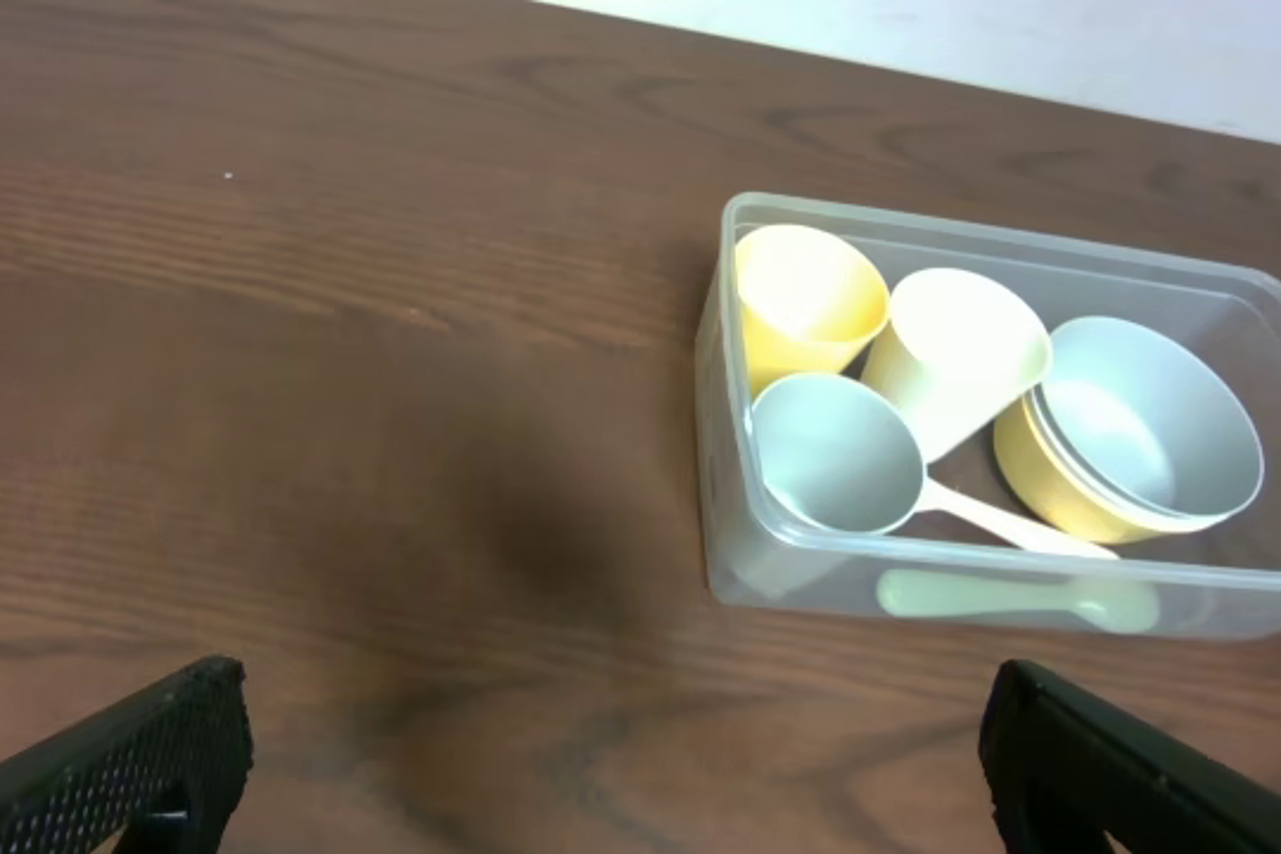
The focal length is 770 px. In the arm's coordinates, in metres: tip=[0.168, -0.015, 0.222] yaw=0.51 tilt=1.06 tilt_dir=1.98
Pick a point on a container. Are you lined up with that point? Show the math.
Container: at (1256, 577)
Spot straight below the gripper: below the image
Offset right in the image: about 0.283 m
Offset up in the image: about 0.095 m
Image right, in the arm's axes = (cos(yaw), sin(yaw)) = (cos(0.51), sin(0.51)) = (0.873, 0.488)
Image up, in the arm's axes = (-sin(yaw), cos(yaw)) = (-0.488, 0.873)
Move = offset right * image right + offset up * image up = 0.283 * (0.873, 0.488) + 0.095 * (-0.488, 0.873) = (0.201, 0.221) m
Target = tip + move = (0.168, -0.015) + (0.201, 0.221) = (0.369, 0.206) m
Length of the move = sqrt(0.201^2 + 0.221^2) = 0.299 m
Lined up (within 0.02 m)? 0.299 >= 0.02, so no
